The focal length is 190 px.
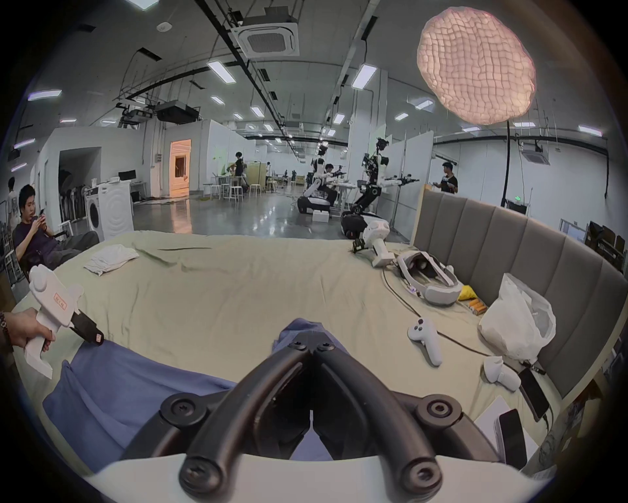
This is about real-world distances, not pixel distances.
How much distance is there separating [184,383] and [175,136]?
815.8 centimetres

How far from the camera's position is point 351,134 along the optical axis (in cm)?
499.8

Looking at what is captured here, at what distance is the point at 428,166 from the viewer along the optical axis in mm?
2062

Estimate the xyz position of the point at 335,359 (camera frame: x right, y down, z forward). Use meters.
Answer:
(0.010, 0.050, 0.076)

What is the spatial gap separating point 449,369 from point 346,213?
2608 mm

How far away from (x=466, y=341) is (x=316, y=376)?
50.4 cm

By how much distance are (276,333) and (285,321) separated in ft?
0.143

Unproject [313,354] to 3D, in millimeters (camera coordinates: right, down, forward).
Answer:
(0, 53, 86)

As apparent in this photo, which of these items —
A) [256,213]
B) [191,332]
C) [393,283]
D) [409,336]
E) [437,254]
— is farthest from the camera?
[256,213]

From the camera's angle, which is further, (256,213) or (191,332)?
(256,213)

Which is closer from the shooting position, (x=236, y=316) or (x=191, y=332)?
(x=191, y=332)

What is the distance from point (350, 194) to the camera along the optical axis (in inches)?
168.31

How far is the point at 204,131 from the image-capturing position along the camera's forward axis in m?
4.986

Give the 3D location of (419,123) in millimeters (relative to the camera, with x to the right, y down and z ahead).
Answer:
(4055, -4934, 5245)

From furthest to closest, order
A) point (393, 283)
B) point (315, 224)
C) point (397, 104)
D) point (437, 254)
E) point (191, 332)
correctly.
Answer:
1. point (397, 104)
2. point (315, 224)
3. point (437, 254)
4. point (393, 283)
5. point (191, 332)

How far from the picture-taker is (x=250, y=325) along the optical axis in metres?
0.377

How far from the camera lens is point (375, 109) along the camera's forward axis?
14.993ft

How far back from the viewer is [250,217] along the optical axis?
331.3 centimetres

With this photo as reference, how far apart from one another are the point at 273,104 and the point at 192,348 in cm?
811.0

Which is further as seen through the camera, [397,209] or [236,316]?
[397,209]

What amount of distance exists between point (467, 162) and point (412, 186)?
6150mm

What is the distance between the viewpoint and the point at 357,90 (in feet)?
14.278

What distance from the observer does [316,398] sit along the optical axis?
0.079 metres
